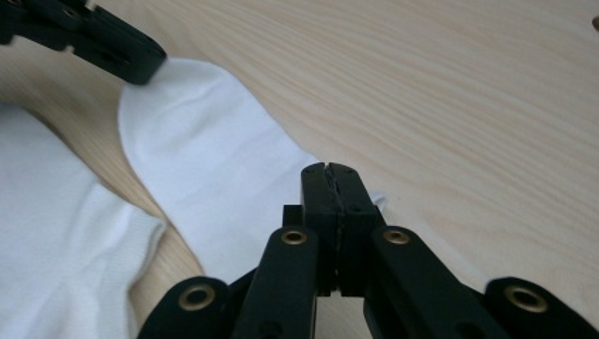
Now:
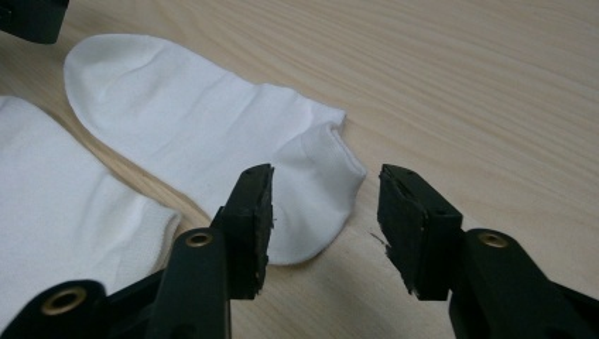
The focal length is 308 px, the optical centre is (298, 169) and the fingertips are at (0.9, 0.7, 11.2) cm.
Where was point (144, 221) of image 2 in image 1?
[131, 229]
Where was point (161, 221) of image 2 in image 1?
[147, 229]
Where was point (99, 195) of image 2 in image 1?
[89, 202]
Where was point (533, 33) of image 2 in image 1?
[505, 60]
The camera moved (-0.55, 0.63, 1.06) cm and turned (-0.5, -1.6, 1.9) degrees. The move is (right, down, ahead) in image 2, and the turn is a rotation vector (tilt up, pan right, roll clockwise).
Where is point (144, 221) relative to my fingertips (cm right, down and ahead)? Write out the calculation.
Match in image 1: (131, 229)
Lens distortion: small
Without the rotation = (131, 229) rotated by (0.5, 1.6, -1.9) degrees = (144, 231)
Shift in y = 231 - 221 = 10 px
Pixels from centre = 231 - 169 = 62 px
Depth = (focal length * move down - pixels from centre * move ahead) / shift = (308 * 0.63 - 62 * 1.06) / 10 = (194.04 - 65.72) / 10 = 128.32 / 10 = 12.8 cm
Right of the camera = (x - centre x) * depth / focal length = (144 - 298) * 12.8 / 308 = -6.4 cm
Down from the camera = (y - centre y) * depth / focal length = (221 - 169) * 12.8 / 308 = 2.2 cm
Offset = (right, down, depth) - fingertips = (-6.4, 2.2, 12.8) - (0.9, 0.7, 11.2) = (-7.3, 1.5, 1.6) cm
Between the fingers? no
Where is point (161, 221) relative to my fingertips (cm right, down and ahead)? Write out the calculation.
Match in image 1: (147, 229)
Lens distortion: small
Without the rotation = (147, 229) rotated by (0.5, 1.6, -1.9) degrees = (160, 230)
Shift in y = 230 - 221 = 9 px, too small to triangulate
Estimated depth ≈ 13.3 cm
Right of the camera = (x - centre x) * depth / focal length = (161 - 298) * 13.3 / 308 = -5.9 cm
Down from the camera = (y - centre y) * depth / focal length = (221 - 169) * 13.3 / 308 = 2.2 cm
Offset = (right, down, depth) - fingertips = (-5.9, 2.2, 13.3) - (0.9, 0.7, 11.2) = (-6.8, 1.5, 2.1) cm
Between the fingers? no
